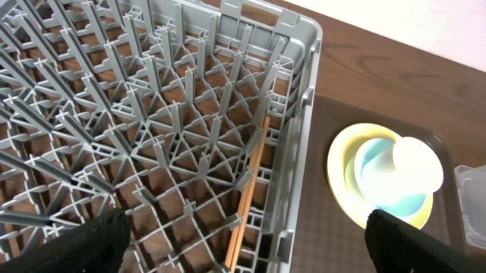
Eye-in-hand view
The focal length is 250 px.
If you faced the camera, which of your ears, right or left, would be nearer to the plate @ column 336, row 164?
left
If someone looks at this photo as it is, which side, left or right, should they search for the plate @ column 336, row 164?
right
